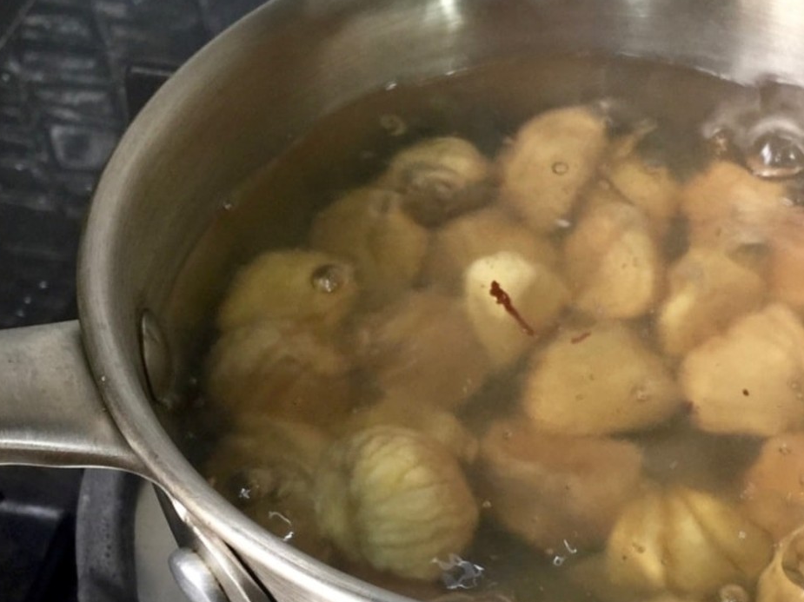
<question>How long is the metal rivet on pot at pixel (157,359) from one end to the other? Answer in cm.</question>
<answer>1.6 cm</answer>
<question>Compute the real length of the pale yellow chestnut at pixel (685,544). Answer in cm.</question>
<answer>2.7 cm</answer>
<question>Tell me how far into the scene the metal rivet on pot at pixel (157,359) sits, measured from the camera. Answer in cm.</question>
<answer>29.8 cm</answer>
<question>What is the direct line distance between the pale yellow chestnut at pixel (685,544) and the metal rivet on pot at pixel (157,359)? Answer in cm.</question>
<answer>9.2 cm</answer>
